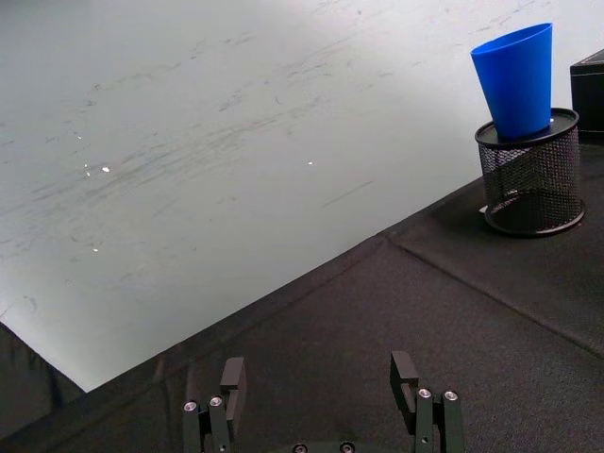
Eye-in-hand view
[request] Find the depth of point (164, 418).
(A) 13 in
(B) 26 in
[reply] A
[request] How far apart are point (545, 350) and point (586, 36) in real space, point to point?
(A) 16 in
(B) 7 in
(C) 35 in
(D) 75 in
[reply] C
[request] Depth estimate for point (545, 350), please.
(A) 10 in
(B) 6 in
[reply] A
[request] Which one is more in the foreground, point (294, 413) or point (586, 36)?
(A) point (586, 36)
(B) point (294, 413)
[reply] B
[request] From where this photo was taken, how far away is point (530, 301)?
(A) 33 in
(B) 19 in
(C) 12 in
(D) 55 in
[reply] C
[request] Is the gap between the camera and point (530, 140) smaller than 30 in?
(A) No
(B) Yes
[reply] B
